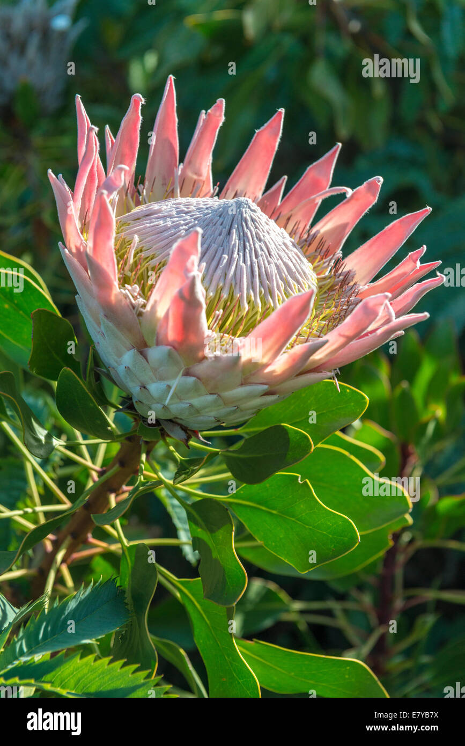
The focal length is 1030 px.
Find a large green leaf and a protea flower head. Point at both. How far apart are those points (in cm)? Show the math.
Large green leaf: at (334, 566), depth ≈ 50.8 cm
Protea flower head: at (225, 271), depth ≈ 42.5 cm
Gap across the image ≈ 14.8 cm
Depth gap = 50.8 - 42.5 = 8.3 cm
Distance = sqrt(gap across the image^2 + depth gap^2) = sqrt(14.8^2 + 8.3^2) = 17.0 cm
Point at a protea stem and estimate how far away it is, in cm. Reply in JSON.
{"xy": [92, 506], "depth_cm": 46.0}
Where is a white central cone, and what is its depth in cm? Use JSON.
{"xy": [226, 249], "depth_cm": 42.6}
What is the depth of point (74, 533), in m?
0.473
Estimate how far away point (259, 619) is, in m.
0.600
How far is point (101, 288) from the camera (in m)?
0.382
